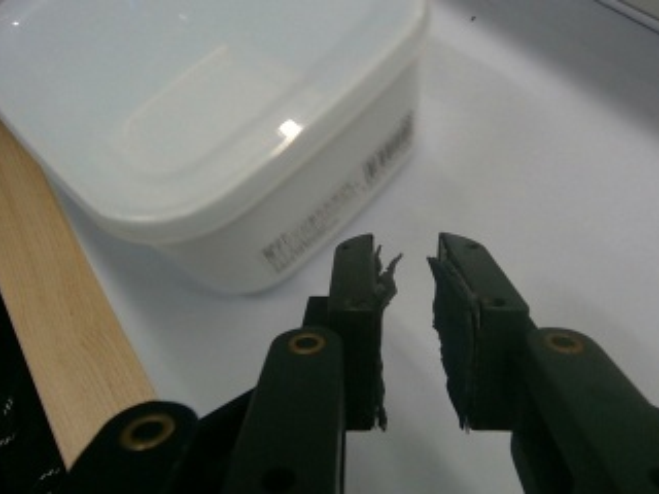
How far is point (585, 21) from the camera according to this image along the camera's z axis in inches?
7.36

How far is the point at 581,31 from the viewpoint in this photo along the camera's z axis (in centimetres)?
18.5

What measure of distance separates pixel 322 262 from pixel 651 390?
111 mm

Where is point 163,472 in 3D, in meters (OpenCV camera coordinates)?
(-0.018, 0.025, 0.052)

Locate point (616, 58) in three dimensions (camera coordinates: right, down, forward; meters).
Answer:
(0.120, -0.079, 0.175)

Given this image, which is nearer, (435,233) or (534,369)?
(534,369)

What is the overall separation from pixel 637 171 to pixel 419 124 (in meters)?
0.083

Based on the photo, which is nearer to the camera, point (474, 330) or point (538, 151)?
point (474, 330)

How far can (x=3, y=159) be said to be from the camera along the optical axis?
0.223 metres

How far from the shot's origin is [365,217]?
16.8 cm

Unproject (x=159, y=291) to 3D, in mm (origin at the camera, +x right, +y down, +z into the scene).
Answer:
(-63, 17, 173)

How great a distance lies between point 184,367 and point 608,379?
13.6cm

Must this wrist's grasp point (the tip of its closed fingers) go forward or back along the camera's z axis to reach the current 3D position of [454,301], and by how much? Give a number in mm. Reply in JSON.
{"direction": "back", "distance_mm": 28}

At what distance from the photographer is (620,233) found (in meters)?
0.145

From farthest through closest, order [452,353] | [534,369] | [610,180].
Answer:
[610,180] → [452,353] → [534,369]

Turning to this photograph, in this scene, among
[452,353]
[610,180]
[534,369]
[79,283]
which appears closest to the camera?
[534,369]

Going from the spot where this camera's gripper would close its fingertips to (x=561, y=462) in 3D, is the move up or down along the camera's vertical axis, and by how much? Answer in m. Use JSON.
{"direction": "down", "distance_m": 0.021}

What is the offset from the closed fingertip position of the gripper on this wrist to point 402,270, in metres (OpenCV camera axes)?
(0.007, 0.002, 0.045)

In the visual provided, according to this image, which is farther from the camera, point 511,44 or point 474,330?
point 511,44

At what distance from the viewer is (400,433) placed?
0.134 m

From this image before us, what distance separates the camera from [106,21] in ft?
0.474

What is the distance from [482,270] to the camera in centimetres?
8.4

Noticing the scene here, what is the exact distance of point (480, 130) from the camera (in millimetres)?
174

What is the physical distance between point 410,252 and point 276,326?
0.054 m

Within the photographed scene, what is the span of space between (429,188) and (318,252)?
4.9 cm

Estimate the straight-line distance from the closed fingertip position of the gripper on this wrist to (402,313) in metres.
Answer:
0.042

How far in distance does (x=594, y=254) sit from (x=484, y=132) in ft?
0.206
